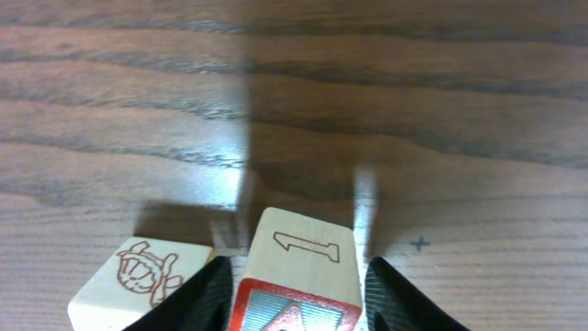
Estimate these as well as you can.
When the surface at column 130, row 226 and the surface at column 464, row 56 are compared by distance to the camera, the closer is the surface at column 464, row 56.
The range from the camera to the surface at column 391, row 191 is 89 mm.
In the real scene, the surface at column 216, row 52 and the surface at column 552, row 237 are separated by 113 mm, point to point.
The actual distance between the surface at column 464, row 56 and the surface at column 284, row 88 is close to 45 mm.
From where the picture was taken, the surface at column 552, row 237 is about 91 mm away.
